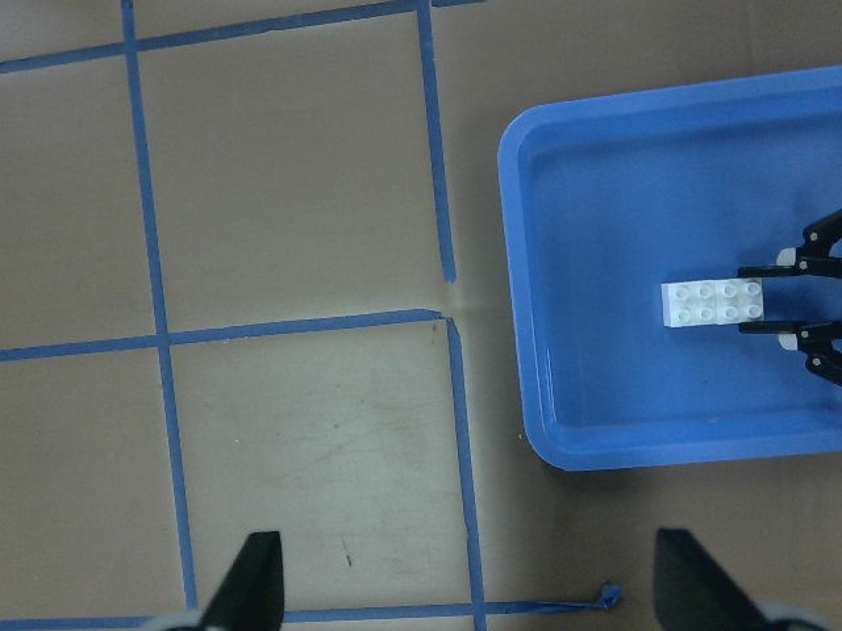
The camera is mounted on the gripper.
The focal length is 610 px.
**Question:** Looking at the image, how far left or right of the fingertips is the white block in inches?
**Answer:** right: 8.0 in

**Question:** how far ahead along the gripper direction is the white block
(Unit: inches)
**Answer:** 11.1 in

